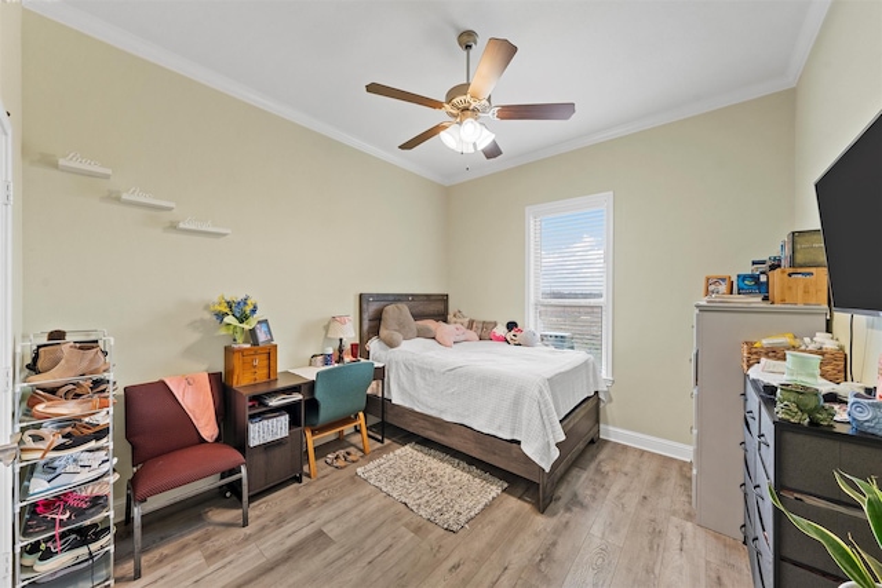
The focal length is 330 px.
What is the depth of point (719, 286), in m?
2.29
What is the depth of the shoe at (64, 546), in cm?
146.7
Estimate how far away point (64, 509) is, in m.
1.53
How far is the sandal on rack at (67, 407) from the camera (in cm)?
154.8
